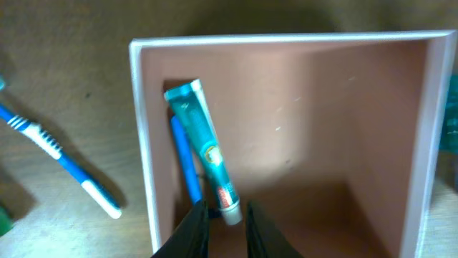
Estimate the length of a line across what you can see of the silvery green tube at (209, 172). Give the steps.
Actual span ≈ 14.4 cm
Edge pixels: (181, 85), (227, 224)
Apparent span = √((227 − 181)² + (224 − 85)²) = 146 px
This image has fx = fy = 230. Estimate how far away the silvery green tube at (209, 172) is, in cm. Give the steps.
Distance = focal length × actual span ÷ apparent span = 230 × 14.4 ÷ 146 = 22.7 cm
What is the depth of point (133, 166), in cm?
23.3
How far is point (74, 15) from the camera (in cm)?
19.9
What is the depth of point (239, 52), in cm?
21.7
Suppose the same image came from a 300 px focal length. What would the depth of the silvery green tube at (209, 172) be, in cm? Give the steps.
Distance = focal length × actual span ÷ apparent span = 300 × 14.4 ÷ 146 = 29.6 cm
